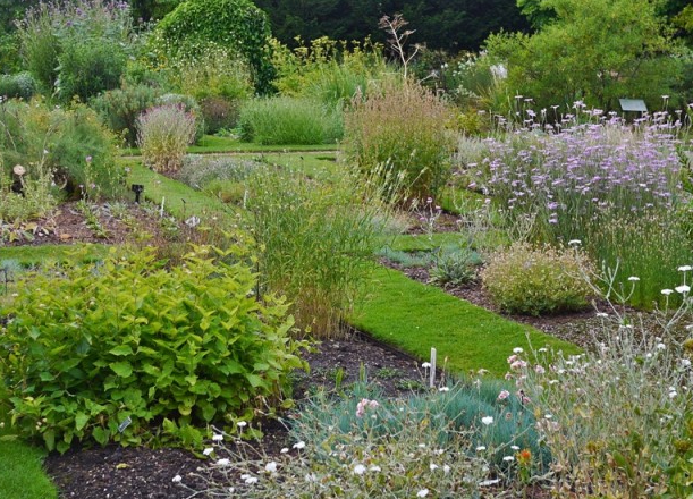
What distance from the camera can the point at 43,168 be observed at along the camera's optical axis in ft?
31.0

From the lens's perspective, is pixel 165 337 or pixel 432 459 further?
pixel 165 337

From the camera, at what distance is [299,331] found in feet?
18.2

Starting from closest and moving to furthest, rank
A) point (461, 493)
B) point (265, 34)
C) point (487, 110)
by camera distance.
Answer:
point (461, 493) → point (487, 110) → point (265, 34)

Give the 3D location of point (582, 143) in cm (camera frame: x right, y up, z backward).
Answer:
(185, 83, -811)

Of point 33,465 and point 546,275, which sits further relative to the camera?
point 546,275

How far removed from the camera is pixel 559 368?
367cm

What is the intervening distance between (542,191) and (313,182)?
2.04m

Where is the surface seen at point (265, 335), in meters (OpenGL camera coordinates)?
(-0.35, -0.37, -4.51)

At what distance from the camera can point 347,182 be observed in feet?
21.3

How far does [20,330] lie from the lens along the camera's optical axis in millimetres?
4350

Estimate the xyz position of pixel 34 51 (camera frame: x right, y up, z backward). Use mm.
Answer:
(-6188, 3924, -20274)

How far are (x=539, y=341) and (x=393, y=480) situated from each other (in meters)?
2.75

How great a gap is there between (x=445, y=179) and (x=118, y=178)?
10.6ft

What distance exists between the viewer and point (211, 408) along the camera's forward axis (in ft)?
13.9

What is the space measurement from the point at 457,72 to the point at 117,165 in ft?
35.7

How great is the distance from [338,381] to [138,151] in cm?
1052

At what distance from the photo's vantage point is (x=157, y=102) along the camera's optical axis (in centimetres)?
1601

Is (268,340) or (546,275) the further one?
(546,275)

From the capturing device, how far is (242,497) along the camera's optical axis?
3.41 meters

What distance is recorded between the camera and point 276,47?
21.8 m

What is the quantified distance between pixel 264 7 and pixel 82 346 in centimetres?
2169

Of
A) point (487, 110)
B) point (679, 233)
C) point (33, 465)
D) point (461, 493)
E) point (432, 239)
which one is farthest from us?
point (487, 110)
